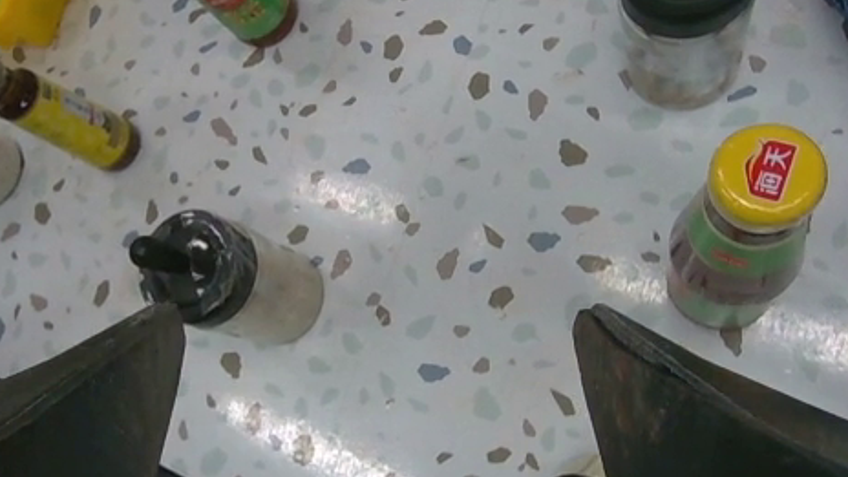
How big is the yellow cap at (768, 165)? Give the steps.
Actual span ≈ 3.3 cm
Endpoints: (768, 125), (768, 229)
Span in the image = 229 - 125 = 104 px
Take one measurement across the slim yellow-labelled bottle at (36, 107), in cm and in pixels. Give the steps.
Actual span ≈ 3.4 cm
Endpoints: (26, 128), (49, 82)
Span in the image = sqrt((49 - 26)^2 + (128 - 82)^2) = 51 px
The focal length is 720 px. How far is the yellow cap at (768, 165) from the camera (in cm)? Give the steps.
Distance = focal length * actual span / span in the image = 720 * 3.3 / 104 = 22.8 cm
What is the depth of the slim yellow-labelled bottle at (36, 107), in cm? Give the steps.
Distance = focal length * actual span / span in the image = 720 * 3.4 / 51 = 48.0 cm
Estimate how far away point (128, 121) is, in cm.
55.8
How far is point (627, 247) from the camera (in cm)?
41.3
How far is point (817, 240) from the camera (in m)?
0.379
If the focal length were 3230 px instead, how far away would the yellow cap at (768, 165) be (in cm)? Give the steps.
Distance = focal length * actual span / span in the image = 3230 * 3.3 / 104 = 102.5 cm
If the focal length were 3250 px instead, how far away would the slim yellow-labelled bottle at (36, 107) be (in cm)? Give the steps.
Distance = focal length * actual span / span in the image = 3250 * 3.4 / 51 = 216.7 cm
